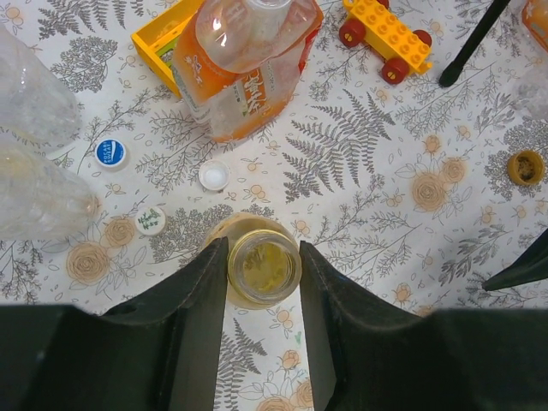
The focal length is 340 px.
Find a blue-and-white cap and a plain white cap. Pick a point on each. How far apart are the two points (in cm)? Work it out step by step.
Blue-and-white cap: at (110, 153), depth ~ 32.0 cm
Plain white cap: at (215, 175), depth ~ 34.4 cm
Gap in the image plane ~ 9.9 cm
Depth gap = 34.4 - 32.0 = 2.4 cm
Straight-line distance = sqrt(gap in the image plane**2 + depth gap**2) = sqrt(9.9**2 + 2.4**2) = 10.2 cm
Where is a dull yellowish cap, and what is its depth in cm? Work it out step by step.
Pixel: (524, 168)
Opposite edges: (526, 150), (526, 186)
Size in pixels = 186 - 150 = 36 px
True size ~ 4.4 cm
Distance = focal length * true size / size in pixels = 340 * 4.4 / 36 = 41.6 cm
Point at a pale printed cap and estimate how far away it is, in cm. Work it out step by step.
Pixel: (151, 219)
Opposite edges: (139, 231), (161, 209)
Size in pixels = sqrt((161 - 139)**2 + (231 - 209)**2) = 31 px
True size ~ 3.0 cm
Distance = focal length * true size / size in pixels = 340 * 3.0 / 31 = 32.9 cm
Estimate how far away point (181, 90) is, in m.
0.244
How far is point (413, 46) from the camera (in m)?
0.362
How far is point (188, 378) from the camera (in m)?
0.076
